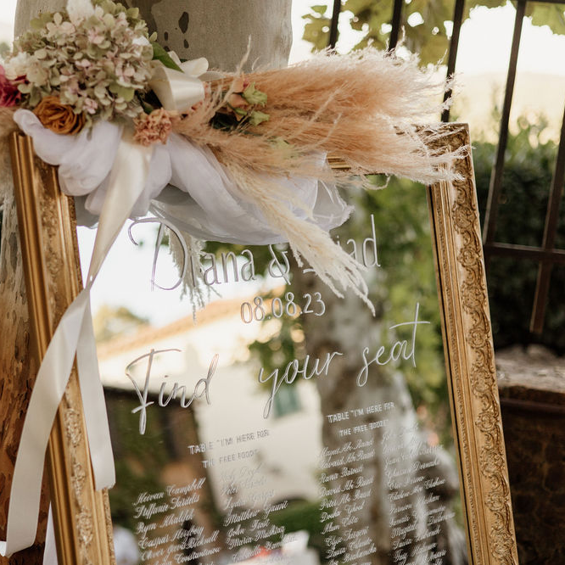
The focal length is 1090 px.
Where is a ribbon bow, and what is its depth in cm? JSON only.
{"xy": [61, 366], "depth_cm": 148.9}
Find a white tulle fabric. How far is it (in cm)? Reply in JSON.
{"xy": [176, 185], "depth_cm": 162.6}
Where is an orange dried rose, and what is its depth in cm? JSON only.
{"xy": [58, 116], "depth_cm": 146.5}
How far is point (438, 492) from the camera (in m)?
1.95
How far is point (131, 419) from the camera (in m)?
1.59
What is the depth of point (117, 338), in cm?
158.4
